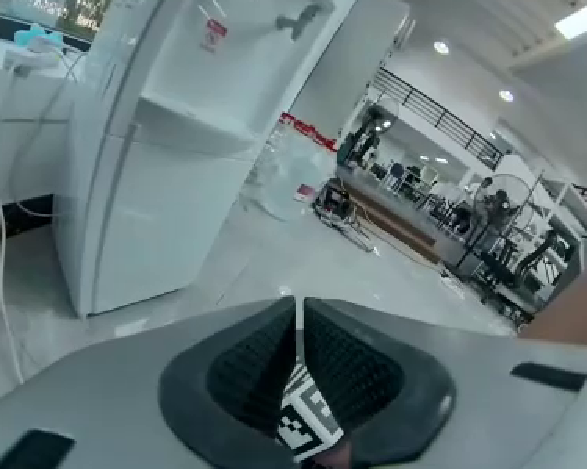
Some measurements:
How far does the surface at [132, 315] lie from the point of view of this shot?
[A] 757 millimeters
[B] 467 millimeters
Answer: B
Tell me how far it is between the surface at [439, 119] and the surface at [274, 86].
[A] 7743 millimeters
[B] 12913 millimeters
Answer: A
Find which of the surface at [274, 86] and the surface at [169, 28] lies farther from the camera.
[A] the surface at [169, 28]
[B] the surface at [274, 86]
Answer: B
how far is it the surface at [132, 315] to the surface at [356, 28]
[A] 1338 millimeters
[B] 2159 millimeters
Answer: B
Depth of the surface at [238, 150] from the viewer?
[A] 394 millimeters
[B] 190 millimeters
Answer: A
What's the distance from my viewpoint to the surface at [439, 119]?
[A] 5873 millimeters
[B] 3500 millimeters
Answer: A
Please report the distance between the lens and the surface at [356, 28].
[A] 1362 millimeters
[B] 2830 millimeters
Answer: A
